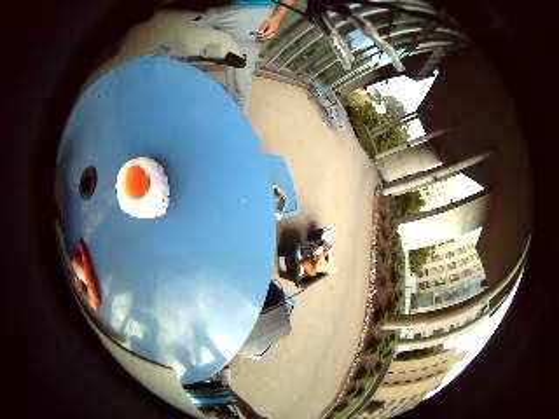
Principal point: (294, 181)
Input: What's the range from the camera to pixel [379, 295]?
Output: roughly 116.4 in
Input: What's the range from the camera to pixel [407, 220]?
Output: roughly 159.2 in
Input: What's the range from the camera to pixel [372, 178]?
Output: roughly 206.0 in
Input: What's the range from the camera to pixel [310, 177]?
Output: roughly 81.3 in
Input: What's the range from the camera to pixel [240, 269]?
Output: roughly 11.2 in
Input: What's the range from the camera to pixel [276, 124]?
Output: roughly 73.0 in
